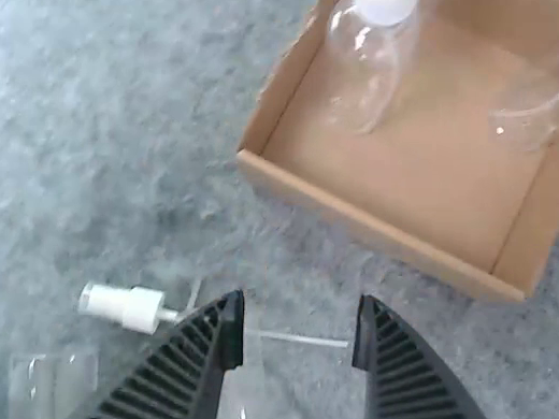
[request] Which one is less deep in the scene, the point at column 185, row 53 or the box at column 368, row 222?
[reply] box at column 368, row 222
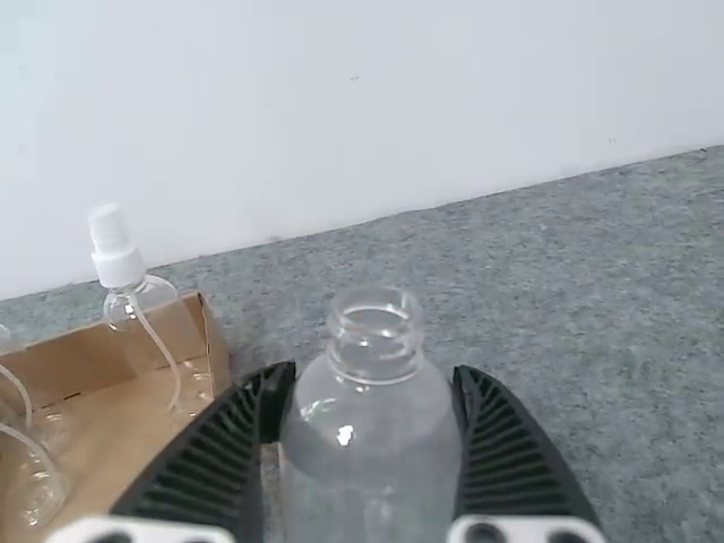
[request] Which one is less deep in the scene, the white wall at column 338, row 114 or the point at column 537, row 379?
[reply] point at column 537, row 379
